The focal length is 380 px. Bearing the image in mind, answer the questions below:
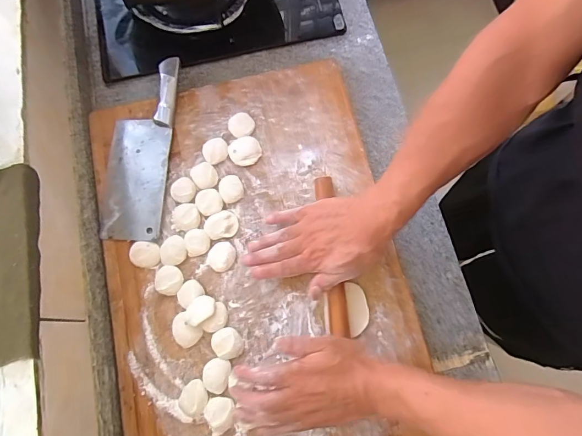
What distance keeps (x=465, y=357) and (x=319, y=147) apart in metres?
0.348

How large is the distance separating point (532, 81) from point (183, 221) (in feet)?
1.397

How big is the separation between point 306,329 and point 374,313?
0.300ft

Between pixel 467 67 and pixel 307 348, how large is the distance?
0.328 metres

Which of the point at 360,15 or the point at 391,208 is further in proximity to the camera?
the point at 360,15

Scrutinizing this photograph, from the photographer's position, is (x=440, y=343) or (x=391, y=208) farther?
(x=440, y=343)

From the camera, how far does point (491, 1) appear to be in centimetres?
155.2

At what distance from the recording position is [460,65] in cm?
36.3

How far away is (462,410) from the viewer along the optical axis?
33.8 centimetres

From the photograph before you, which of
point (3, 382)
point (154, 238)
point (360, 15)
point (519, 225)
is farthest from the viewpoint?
point (360, 15)

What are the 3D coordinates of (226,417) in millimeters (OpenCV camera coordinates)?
(-77, 240, 462)

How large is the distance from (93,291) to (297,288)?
267mm

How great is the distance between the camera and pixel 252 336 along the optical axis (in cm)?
49.7

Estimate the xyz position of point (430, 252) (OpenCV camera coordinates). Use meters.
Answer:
(0.197, 0.049, 0.543)

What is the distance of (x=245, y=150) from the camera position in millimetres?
557

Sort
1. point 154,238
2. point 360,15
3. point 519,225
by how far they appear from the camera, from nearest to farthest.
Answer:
point 519,225, point 154,238, point 360,15

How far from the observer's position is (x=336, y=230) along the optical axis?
470 mm

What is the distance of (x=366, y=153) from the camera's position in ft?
1.909

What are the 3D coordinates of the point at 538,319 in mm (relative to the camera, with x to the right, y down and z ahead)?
(320, 131, 496)

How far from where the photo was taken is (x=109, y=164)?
0.561 m

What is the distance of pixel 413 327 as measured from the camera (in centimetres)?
49.4

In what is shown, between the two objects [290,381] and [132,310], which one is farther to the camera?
[132,310]

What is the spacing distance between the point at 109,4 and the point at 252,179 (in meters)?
0.425
